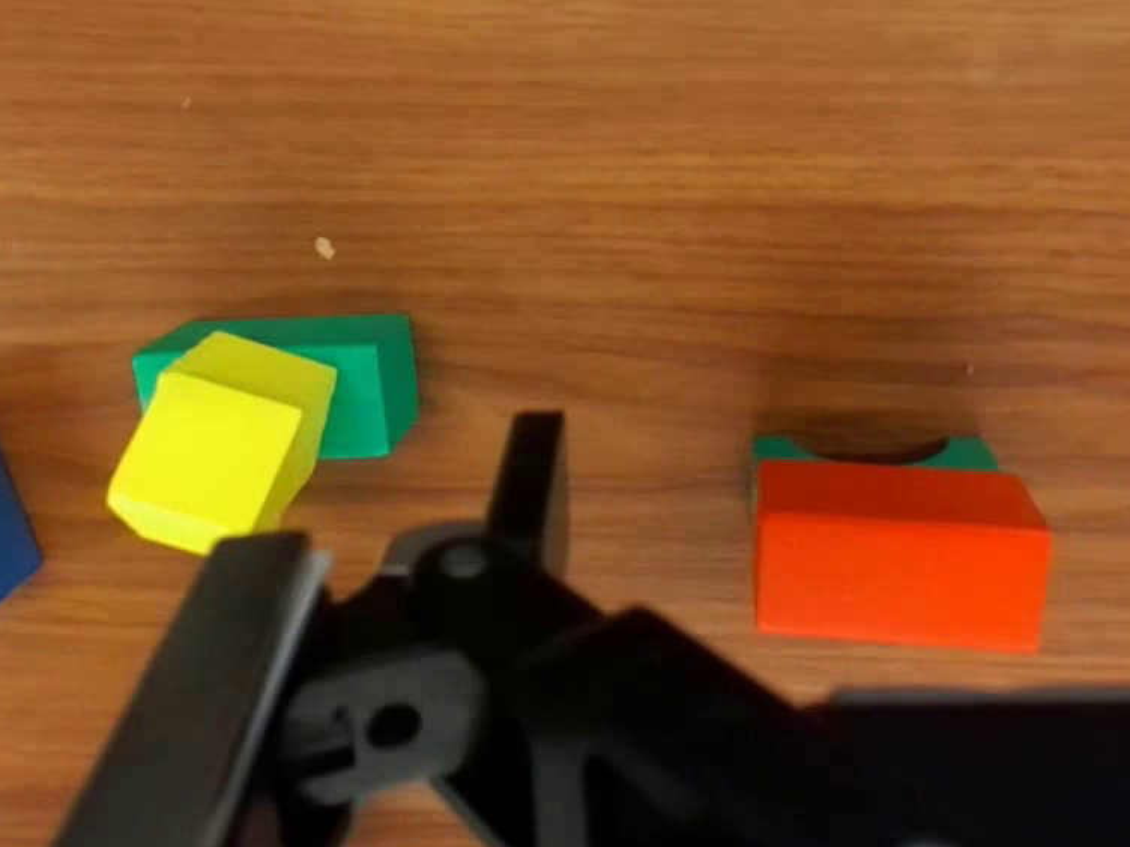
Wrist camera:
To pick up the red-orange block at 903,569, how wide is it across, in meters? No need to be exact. 0.04 meters wide.
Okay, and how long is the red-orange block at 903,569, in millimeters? Roughly 64 millimeters at its longest.
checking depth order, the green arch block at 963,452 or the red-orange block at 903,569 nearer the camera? The red-orange block, it seems.
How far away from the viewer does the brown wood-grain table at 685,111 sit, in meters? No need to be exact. Its depth is about 0.27 meters.
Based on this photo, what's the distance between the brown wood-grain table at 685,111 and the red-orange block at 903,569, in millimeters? 121 millimeters or so.
